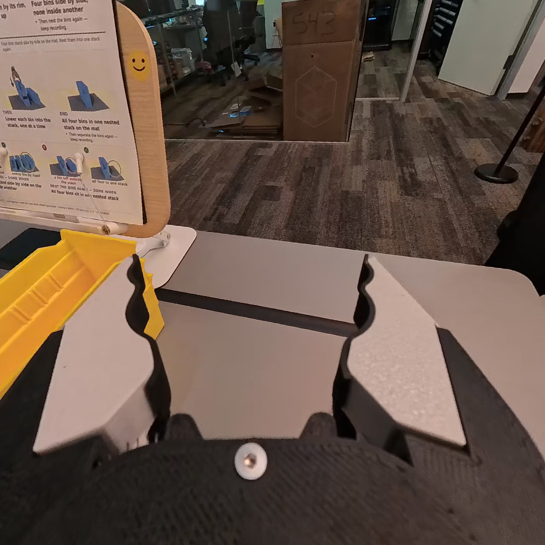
### Estimate the distance from the camera to the spot at (x=196, y=278). Answer in mm.
458 millimetres

### In this picture, how far from the camera is the spot at (x=308, y=318), in mm?
400 millimetres

### Identify whichever of the spot at (x=60, y=123) and the spot at (x=171, y=55) lies farther from the camera.
the spot at (x=171, y=55)

